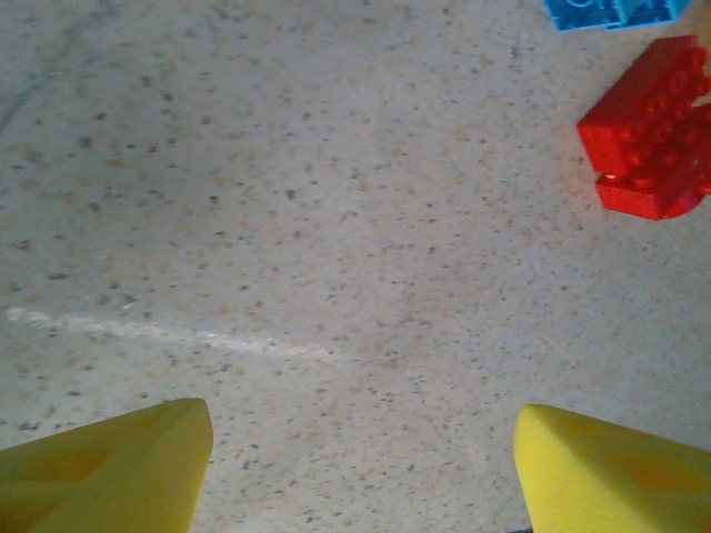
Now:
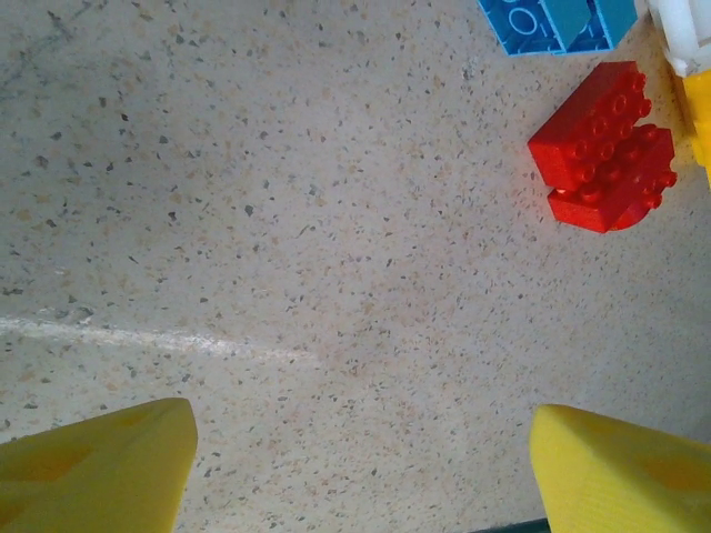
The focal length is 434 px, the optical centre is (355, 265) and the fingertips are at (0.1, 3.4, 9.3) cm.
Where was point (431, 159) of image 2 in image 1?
[476, 142]
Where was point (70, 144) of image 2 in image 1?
[113, 125]
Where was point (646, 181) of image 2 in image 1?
[703, 166]
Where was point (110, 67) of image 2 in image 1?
[153, 45]
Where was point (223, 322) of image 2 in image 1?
[264, 310]
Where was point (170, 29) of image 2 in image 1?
[214, 5]
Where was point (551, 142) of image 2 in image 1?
[602, 124]
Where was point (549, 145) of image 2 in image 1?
[600, 127]
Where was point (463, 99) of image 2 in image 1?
[511, 78]
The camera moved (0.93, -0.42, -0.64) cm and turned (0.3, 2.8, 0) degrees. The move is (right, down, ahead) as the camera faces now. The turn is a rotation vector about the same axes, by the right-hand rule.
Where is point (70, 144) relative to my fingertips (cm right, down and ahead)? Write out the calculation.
Same point in image 1: (113, 125)
Lens distortion: small
Corrected for the turn = (113, 125) rotated by (-0.3, -2.8, 0) degrees = (85, 123)
Parallax in y = 123 - 144 = -21 px
Pixels from centre = 123 - 265 = -142 px
Depth = (focal length * move down - pixels from centre * move ahead) / parallax = (434 * (-0.42) - (-142) * (-0.64)) / (-21) = (-182.28 - 90.88) / (-21) = -273.16 / (-21) = 13.0 cm
Right of the camera ~ -8.7 cm
Down from the camera ~ -3.7 cm
Offset = (right, down, depth) - fingertips = (-8.7, -3.7, 13.0) - (0.1, 3.4, 9.3) = (-8.8, -7.1, 3.7) cm
If I closed now, would that point be between the fingertips? no
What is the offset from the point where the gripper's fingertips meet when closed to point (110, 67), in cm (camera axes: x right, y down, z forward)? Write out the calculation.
Same point in image 1: (153, 45)
Lens distortion: small
Corrected for the turn = (153, 45) rotated by (-0.3, -2.8, 0) degrees = (127, 43)
Parallax in y = 43 - 67 = -24 px
Pixels from centre = 43 - 265 = -222 px
Depth = (focal length * move down - pixels from centre * move ahead) / parallax = (434 * (-0.42) - (-222) * (-0.64)) / (-24) = (-182.28 - 142.08) / (-24) = -324.36 / (-24) = 13.5 cm
Right of the camera ~ -7.7 cm
Down from the camera ~ -6.3 cm
Offset = (right, down, depth) - fingertips = (-7.7, -6.3, 13.5) - (0.1, 3.4, 9.3) = (-7.8, -9.7, 4.2) cm
If I closed now, would that point be between the fingertips? no
